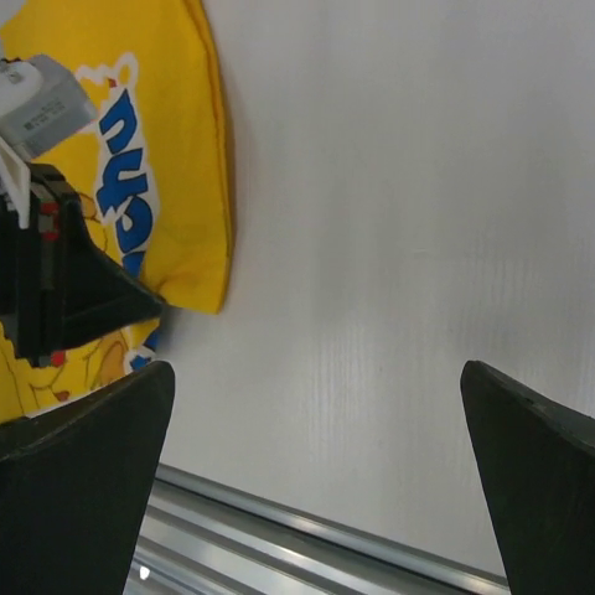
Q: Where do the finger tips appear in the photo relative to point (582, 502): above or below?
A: above
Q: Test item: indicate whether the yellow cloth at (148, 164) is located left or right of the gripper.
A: left
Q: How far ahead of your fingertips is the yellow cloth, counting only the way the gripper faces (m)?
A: ~0.25 m
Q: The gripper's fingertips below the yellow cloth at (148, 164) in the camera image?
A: yes
